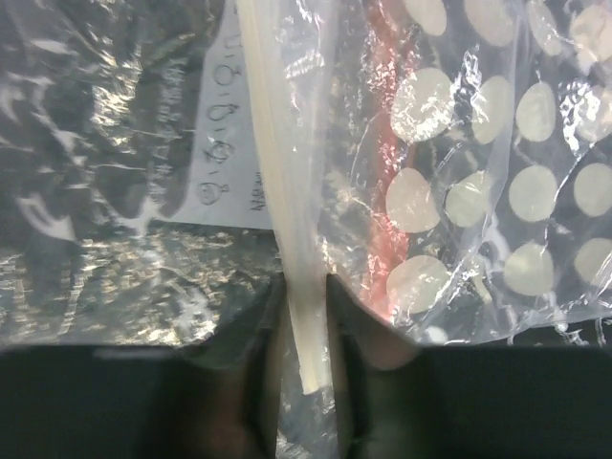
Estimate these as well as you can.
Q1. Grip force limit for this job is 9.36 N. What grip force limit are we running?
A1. The grip force limit is 9.36 N.

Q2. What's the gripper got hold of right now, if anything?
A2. A long, pale, thin strip

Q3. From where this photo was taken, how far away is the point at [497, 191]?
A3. Its depth is about 19.2 cm.

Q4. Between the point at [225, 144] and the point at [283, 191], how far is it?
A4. About 3.3 cm, straight-line.

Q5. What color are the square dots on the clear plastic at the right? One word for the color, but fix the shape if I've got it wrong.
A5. White (they're round, not square)

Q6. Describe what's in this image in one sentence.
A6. A wrist-camera view of dark gripper fingers over shiny, crinkled clear plastic packaging, with a long pale strip, a reddish band, rows of whitish dots and a pale panel with small markings.

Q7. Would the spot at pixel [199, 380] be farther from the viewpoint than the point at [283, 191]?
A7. No.

